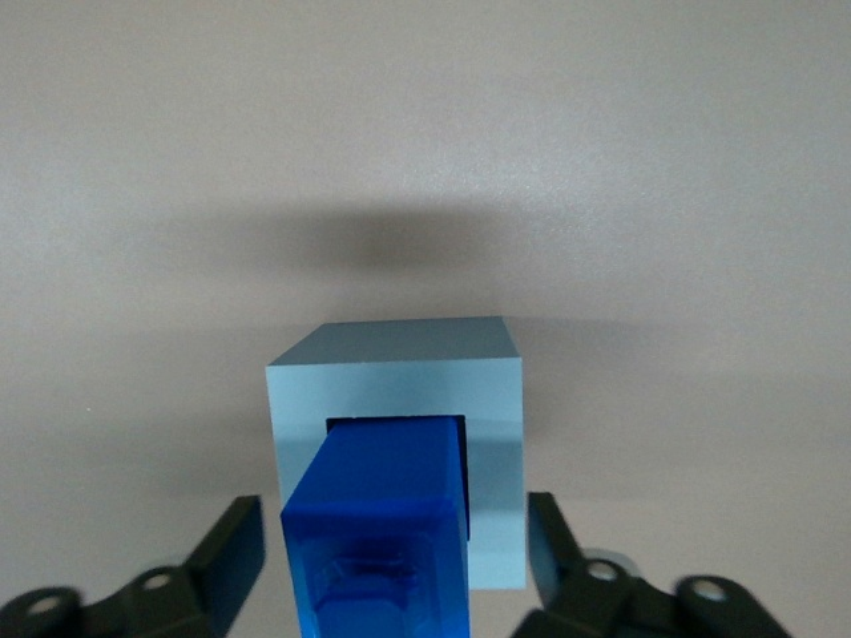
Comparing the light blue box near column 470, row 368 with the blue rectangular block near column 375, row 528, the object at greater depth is the light blue box.
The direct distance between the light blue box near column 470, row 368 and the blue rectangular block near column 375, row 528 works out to 7cm.
